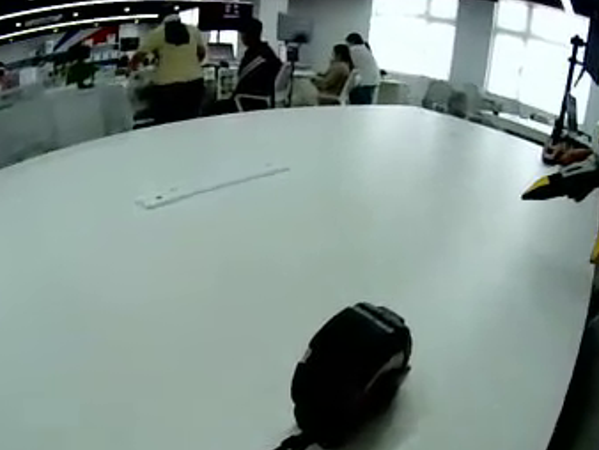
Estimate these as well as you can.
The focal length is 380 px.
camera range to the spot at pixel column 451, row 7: 205 in.
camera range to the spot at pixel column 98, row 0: 209 in.
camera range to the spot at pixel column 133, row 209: 21 in.
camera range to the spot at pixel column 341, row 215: 21 in.
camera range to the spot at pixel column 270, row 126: 41 in.
